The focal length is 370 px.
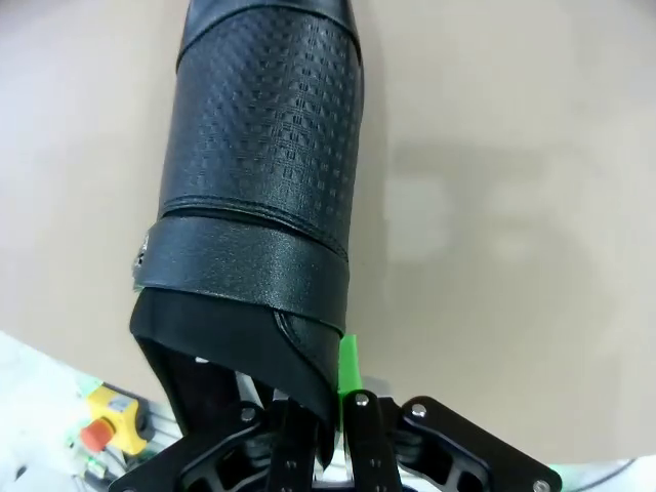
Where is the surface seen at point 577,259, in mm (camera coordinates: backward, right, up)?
(-174, 138, -3)

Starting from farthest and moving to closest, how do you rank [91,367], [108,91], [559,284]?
[91,367], [108,91], [559,284]

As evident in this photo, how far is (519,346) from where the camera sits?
19.1 cm

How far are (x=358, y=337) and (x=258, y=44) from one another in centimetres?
16.2

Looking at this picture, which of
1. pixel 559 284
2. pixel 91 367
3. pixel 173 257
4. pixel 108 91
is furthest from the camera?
pixel 91 367

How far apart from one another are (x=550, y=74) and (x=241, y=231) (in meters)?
0.18

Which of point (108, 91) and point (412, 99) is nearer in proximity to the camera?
point (412, 99)

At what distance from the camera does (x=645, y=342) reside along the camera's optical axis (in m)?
0.17

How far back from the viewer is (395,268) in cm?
19.7

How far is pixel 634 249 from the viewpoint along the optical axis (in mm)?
164

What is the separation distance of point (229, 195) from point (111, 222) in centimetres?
18.6

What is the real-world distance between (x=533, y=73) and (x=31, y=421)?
669mm

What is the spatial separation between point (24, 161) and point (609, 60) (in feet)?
1.44

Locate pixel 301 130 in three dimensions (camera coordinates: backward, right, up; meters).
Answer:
(-0.102, -0.007, 0.035)

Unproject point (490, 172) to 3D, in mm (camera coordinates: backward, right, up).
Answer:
(-177, 83, 42)

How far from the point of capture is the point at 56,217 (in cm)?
24.4

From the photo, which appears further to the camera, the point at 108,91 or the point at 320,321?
the point at 108,91

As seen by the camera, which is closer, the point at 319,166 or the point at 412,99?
the point at 319,166

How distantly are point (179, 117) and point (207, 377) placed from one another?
86 millimetres

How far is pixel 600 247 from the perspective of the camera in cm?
17.0

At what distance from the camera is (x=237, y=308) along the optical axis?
0.298ft

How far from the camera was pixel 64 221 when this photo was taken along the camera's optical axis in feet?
0.80

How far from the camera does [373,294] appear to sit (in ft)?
0.67
